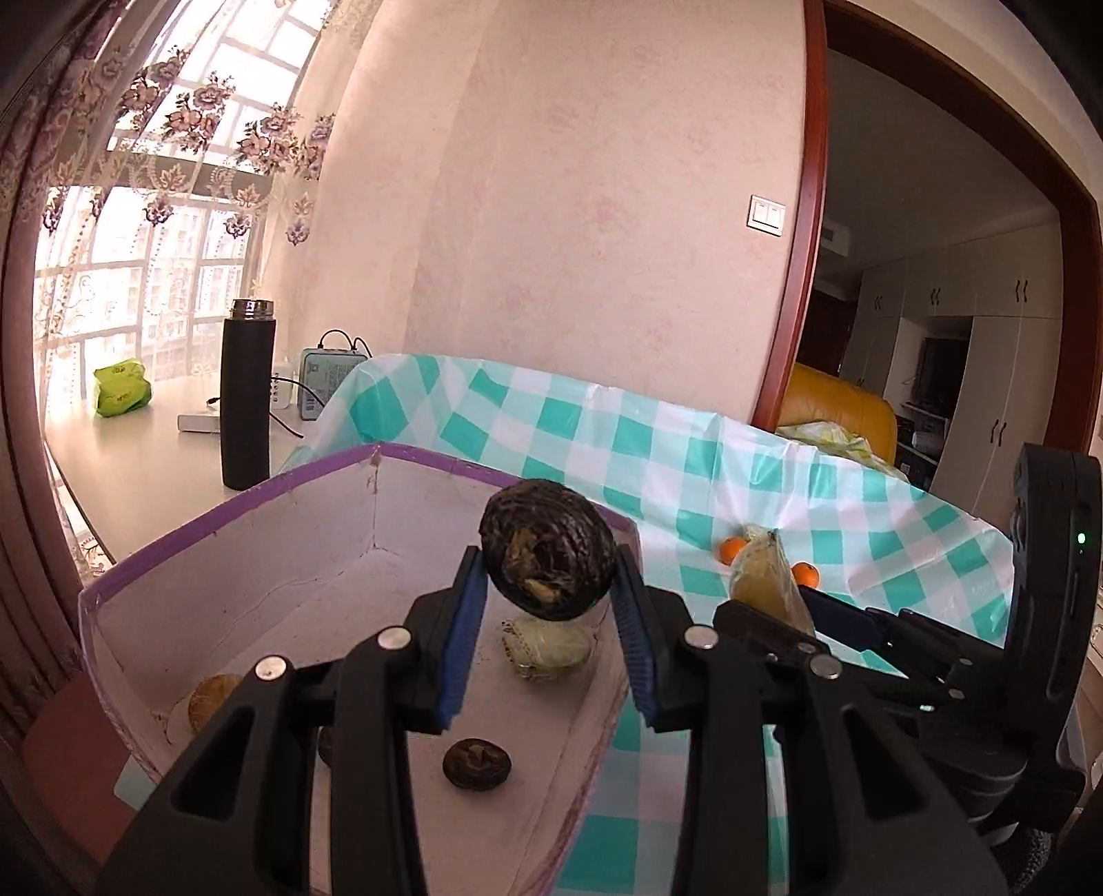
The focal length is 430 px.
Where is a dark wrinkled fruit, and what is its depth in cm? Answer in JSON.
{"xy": [549, 548], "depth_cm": 10.8}
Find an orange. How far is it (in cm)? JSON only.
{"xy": [806, 573], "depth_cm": 47.6}
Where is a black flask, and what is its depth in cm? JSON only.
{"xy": [250, 324], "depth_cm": 35.9}
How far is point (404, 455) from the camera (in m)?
0.373
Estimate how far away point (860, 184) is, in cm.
240.2
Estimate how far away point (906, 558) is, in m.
0.458
